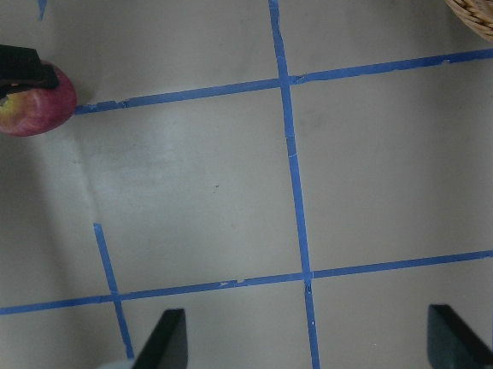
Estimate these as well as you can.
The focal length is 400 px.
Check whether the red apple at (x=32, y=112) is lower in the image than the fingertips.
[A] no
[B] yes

A

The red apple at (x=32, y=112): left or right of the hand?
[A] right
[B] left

B

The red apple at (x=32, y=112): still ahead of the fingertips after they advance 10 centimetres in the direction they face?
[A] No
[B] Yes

B

